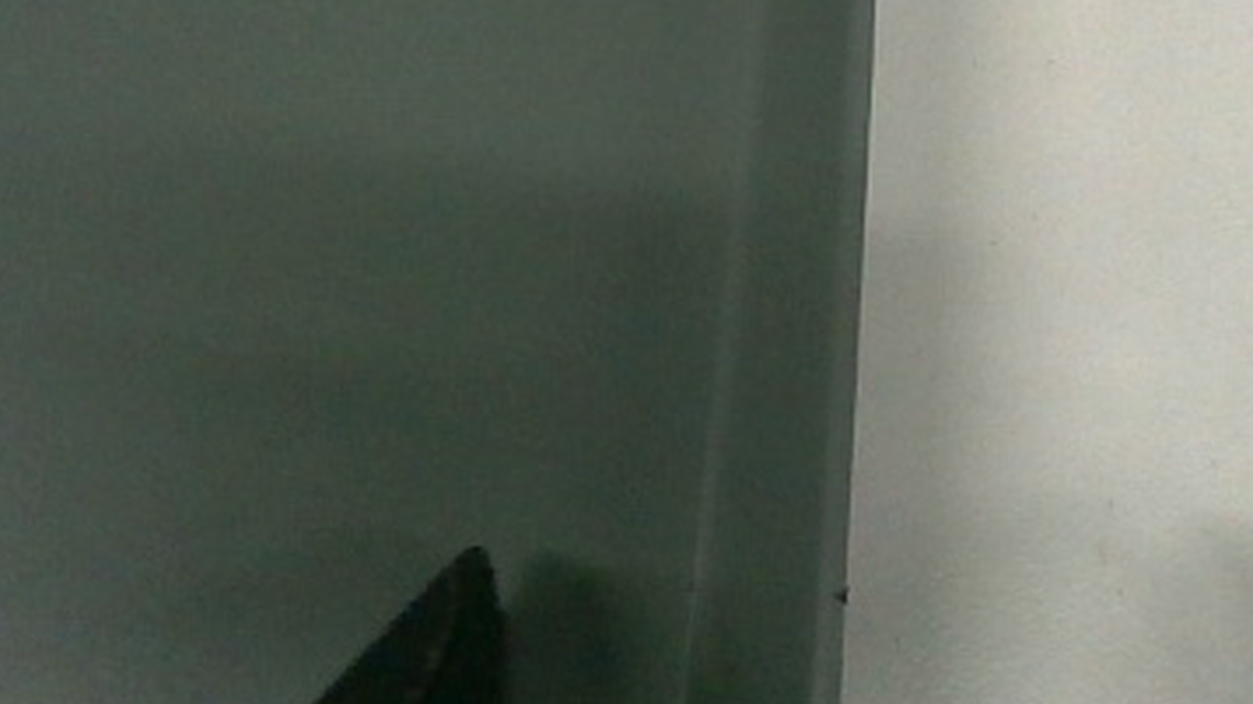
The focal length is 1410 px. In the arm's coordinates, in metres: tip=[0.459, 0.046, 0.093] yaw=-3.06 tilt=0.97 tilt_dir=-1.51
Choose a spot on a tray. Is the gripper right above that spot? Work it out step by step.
Tray: at (169, 36)
Where the gripper would land: (897, 617)
Error right in the image ≈ -0.064 m
Error up in the image ≈ 0.048 m
Image right, in the arm's axes = (cos(yaw), sin(yaw)) = (cos(-3.06), sin(-3.06)) = (-0.997, -0.082)
Image up, in the arm's axes = (-sin(yaw), cos(yaw)) = (0.082, -0.997)
Move = error right × image right + error up × image up = -0.064 × (-0.997, -0.082) + 0.048 × (0.082, -0.997) = (0.068, -0.043) m
New position = tip + move = (0.459, 0.046) + (0.068, -0.043) = (0.527, 0.003) m
Length of the move = √(0.068² + (-0.043)²) = 0.080 m
Lined up (within 0.02 m)? 0.080 ≥ 0.02, so no
